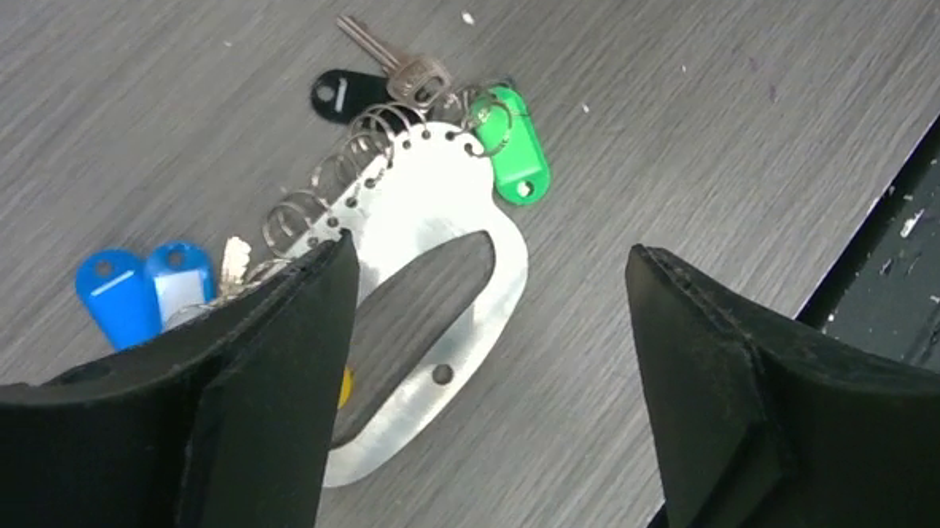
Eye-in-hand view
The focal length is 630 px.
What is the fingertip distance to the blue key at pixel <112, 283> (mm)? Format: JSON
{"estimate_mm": 152}
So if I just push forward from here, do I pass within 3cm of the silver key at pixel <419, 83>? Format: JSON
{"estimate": false}
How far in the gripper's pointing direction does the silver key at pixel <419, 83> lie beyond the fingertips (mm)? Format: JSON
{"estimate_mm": 112}
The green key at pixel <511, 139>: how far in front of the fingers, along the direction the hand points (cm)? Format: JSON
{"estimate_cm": 9.3}
